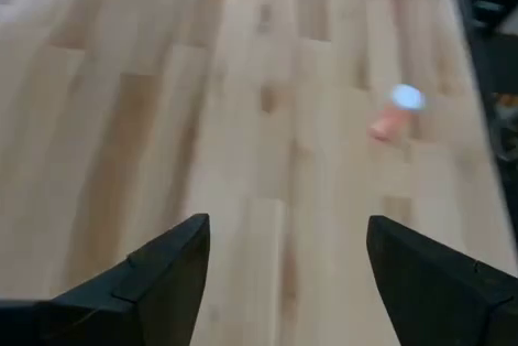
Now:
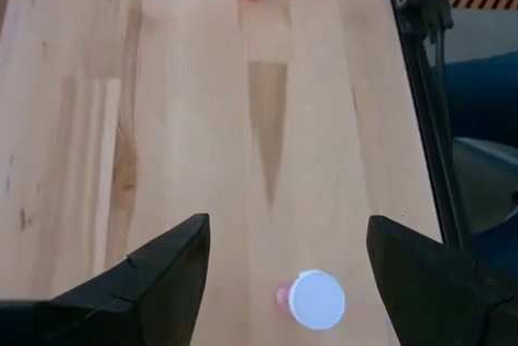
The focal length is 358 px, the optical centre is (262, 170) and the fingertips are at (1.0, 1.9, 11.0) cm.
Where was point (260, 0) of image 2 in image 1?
[389, 141]
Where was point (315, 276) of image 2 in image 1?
out of view
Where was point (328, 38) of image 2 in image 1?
[443, 179]
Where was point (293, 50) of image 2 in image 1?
[415, 187]
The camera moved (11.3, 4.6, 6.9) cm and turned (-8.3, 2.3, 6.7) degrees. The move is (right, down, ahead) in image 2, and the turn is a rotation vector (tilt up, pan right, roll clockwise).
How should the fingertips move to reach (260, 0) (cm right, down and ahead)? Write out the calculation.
Match in image 1: (389, 141)
Lens distortion: small
Corrected for the turn = (389, 141) rotated by (8.3, -2.3, -6.7) degrees = (369, 75)
Shift in x = 369 - 260 = 109 px
Pixels from centre = 369 - 262 = 107 px
Depth = (focal length * move right - pixels from centre * move ahead) / shift = (358 * 11.3 - 107 * 6.9) / 109 = (4045.4 - 738.3) / 109 = 3307.1 / 109 = 30.3 cm
Right of the camera = (x - centre x) * depth / focal length = (260 - 262) * 30.3 / 358 = -0.2 cm
Down from the camera = (y - centre y) * depth / focal length = (0 - 170) * 30.3 / 358 = -14.4 cm
Offset = (right, down, depth) - fingertips = (-0.2, -14.4, 30.3) - (1.0, 1.9, 11.0) = (-1.2, -16.3, 19.3) cm
Would the fingertips close on that exact spot? no
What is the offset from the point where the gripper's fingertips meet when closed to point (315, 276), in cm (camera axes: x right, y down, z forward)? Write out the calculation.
Match in image 1: out of view, so can't triangulate
Depth by eye ≈ 17.9 cm
Right of the camera = (x - centre x) * depth / focal length = (315 - 262) * 17.9 / 358 = 2.6 cm
Down from the camera = (y - centre y) * depth / focal length = (276 - 170) * 17.9 / 358 = 5.3 cm
Offset = (right, down, depth) - fingertips = (2.6, 5.3, 17.9) - (1.0, 1.9, 11.0) = (1.6, 3.4, 6.9) cm
Would the fingertips close on that exact spot? no
